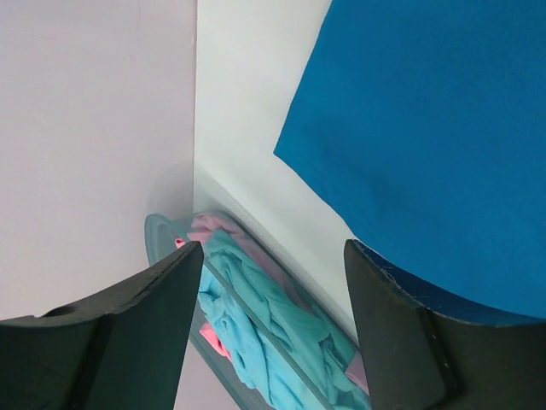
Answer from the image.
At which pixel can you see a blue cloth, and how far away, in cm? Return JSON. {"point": [426, 128], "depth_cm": 17.8}
